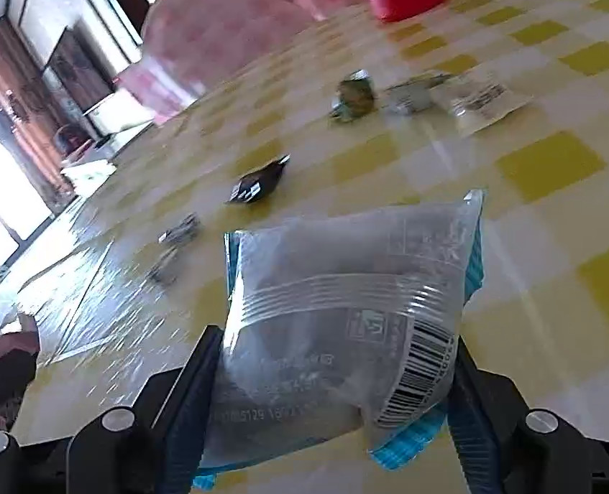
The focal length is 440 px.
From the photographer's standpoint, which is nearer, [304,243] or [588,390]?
[304,243]

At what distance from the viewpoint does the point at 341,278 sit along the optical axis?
0.330ft

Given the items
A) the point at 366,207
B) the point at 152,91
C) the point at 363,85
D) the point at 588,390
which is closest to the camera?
the point at 588,390

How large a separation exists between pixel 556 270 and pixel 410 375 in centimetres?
13.2

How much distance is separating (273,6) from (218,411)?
1.422 metres

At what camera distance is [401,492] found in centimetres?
14.4

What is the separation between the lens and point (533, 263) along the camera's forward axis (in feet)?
0.623

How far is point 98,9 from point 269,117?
2719 mm

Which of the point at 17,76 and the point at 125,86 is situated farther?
the point at 17,76

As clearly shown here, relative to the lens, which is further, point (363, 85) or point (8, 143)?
point (8, 143)

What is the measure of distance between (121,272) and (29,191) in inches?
201.56

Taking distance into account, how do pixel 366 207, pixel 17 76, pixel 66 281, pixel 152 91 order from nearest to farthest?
pixel 366 207 < pixel 66 281 < pixel 152 91 < pixel 17 76

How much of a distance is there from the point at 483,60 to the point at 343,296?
387 millimetres

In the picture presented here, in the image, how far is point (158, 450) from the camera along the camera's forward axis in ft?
0.235

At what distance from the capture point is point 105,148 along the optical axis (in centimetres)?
346.8

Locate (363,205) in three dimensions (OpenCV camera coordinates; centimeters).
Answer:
(4.0, -2.8, 30.1)

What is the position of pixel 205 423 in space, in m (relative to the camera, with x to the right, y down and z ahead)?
(-0.022, 0.040, 0.091)

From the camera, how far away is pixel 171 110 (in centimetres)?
131.4

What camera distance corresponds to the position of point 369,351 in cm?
8.9

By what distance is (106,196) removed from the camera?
2.363 feet

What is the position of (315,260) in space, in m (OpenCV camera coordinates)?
(0.003, 0.003, 0.106)

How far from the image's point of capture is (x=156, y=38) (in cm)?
122.7

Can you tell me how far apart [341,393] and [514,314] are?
0.121 meters
